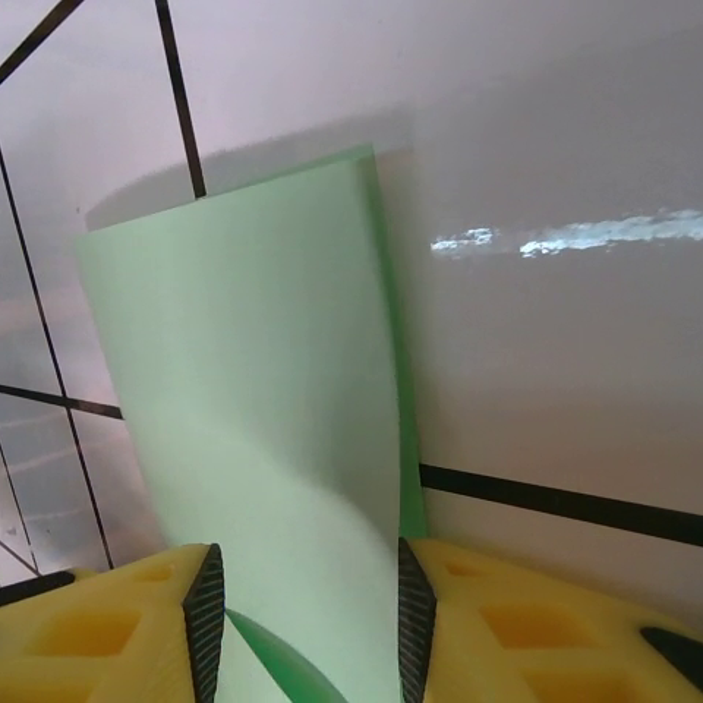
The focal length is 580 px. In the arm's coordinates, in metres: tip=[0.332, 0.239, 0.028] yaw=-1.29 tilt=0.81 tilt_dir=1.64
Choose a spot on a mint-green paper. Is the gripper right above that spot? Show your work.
Mint-green paper: pixel (239, 300)
Spot straight below the gripper: (371, 529)
Gap right in the image: about -0.032 m
Gap up in the image: about 0.037 m
Image right, in the arm's axes = (cos(yaw), sin(yaw)) = (cos(-1.29), sin(-1.29)) = (0.277, -0.961)
Image up, in the arm's axes = (-sin(yaw), cos(yaw)) = (0.961, 0.277)
Move = gap right * image right + gap up * image up = -0.032 * (0.277, -0.961) + 0.037 * (0.961, 0.277) = (0.027, 0.041) m
Goal = tip + move = (0.332, 0.239) + (0.027, 0.041) = (0.359, 0.280) m
Distance to move = sqrt(0.027^2 + 0.041^2) = 0.049 m
Lined up (within 0.02 m)? 0.049 >= 0.02, so no
